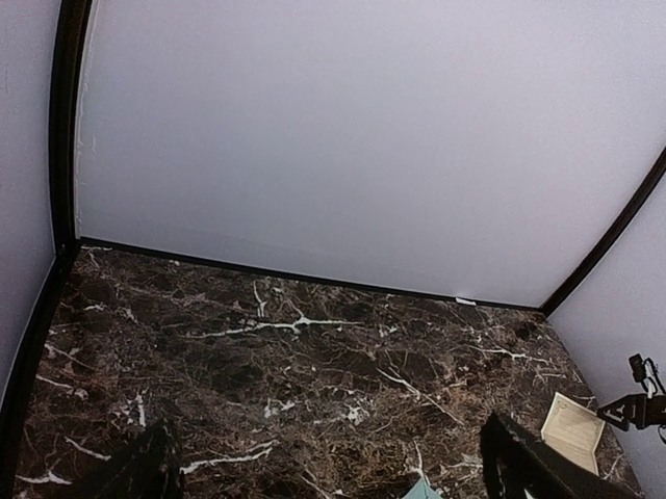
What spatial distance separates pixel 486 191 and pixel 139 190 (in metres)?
0.577

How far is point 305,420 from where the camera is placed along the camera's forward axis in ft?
1.323

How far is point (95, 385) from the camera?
322 mm

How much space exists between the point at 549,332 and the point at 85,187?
42.56 inches

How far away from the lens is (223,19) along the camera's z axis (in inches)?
13.58

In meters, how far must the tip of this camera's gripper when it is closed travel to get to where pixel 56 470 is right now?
0.338

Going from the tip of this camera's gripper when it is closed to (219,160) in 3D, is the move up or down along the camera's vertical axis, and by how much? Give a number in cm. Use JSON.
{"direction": "up", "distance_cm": 17.8}

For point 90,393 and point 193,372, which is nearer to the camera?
point 90,393

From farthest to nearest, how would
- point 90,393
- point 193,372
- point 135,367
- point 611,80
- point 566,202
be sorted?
1. point 566,202
2. point 611,80
3. point 193,372
4. point 135,367
5. point 90,393

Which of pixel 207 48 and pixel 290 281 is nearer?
pixel 207 48

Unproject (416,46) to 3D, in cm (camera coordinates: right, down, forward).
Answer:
(12.3, -27.2, 41.1)

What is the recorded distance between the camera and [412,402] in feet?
1.592

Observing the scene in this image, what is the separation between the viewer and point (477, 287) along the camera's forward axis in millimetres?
783

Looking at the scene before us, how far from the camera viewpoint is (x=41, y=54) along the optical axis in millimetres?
258

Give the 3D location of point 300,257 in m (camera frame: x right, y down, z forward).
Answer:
(-0.041, 0.010, 0.610)

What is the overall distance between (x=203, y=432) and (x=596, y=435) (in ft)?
2.639

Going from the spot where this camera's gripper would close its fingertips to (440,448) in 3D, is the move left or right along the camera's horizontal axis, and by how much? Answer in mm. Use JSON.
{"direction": "right", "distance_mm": 162}

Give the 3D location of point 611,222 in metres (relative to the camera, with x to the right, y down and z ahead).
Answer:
(0.792, -0.078, 0.764)

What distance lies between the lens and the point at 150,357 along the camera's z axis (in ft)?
1.252

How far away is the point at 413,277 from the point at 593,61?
55.8 cm

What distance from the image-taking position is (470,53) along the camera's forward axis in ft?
1.397

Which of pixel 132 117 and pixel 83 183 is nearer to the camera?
pixel 132 117

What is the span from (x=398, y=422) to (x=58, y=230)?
571mm

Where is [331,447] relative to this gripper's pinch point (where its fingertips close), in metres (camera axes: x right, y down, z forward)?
(0.006, 0.182, 0.294)

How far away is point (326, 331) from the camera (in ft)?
1.749

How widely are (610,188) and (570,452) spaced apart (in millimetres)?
613

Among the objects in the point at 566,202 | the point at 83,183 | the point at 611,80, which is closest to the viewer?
the point at 83,183
